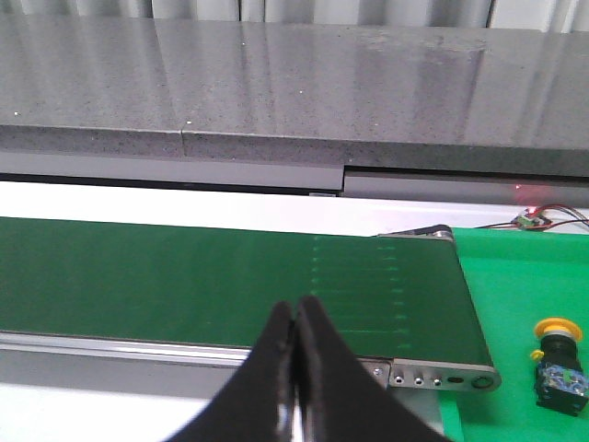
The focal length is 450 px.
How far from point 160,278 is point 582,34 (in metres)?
1.114

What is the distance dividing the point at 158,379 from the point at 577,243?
0.474 m

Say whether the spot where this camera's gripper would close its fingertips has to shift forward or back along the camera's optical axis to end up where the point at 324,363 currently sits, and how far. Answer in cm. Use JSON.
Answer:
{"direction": "back", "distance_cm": 3.5}

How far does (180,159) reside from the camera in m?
0.639

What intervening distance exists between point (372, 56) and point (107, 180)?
543 millimetres

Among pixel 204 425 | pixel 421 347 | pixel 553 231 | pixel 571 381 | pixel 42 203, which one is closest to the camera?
pixel 204 425

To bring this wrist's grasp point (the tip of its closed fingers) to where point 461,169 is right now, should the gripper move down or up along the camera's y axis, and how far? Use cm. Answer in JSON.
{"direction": "up", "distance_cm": 8.5}

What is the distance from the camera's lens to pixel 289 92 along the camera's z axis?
28.46 inches

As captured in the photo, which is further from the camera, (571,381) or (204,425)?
(571,381)

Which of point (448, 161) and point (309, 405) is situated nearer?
point (309, 405)

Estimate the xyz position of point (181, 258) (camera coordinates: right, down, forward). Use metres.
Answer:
(-0.106, 0.046, 0.436)

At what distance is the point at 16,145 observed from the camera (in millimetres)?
638

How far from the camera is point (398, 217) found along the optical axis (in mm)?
611

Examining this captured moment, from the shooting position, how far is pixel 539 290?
49.8 centimetres

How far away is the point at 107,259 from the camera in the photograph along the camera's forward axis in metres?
0.434

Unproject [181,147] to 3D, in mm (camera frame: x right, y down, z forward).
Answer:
(-149, -85, 617)

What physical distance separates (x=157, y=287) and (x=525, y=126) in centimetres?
52.0

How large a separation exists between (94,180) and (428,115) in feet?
1.628

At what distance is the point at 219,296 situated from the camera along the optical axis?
15.63 inches

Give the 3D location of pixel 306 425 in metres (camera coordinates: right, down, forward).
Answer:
(0.003, 0.041, 0.088)

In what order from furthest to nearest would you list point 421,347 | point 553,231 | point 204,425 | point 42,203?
point 42,203
point 553,231
point 421,347
point 204,425

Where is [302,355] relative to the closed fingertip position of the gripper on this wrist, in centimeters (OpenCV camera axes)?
(-0.1, -0.4, -2.9)

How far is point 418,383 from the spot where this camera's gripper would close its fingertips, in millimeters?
269

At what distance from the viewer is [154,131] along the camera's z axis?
0.607 metres

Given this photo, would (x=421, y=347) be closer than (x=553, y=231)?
Yes

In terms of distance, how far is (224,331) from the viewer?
1.201ft

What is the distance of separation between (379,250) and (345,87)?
384 mm
